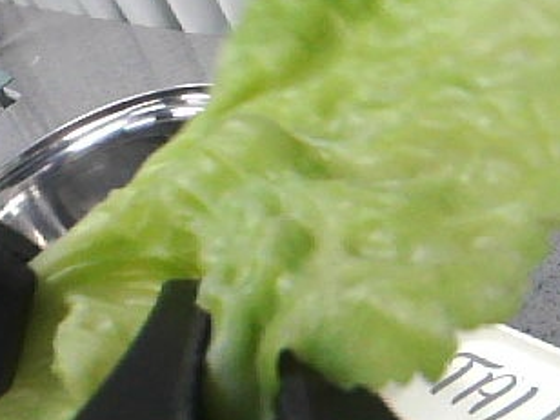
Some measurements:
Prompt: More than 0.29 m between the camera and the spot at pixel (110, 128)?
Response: yes

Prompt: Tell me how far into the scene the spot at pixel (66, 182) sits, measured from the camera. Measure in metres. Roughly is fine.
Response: 0.59 m

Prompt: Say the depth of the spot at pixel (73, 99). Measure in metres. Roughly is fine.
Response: 1.05 m

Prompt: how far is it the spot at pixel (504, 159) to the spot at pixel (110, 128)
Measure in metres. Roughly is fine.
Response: 0.51 m

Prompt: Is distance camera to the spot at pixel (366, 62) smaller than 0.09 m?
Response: no

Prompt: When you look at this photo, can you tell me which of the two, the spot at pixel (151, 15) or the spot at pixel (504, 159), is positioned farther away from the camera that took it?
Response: the spot at pixel (151, 15)

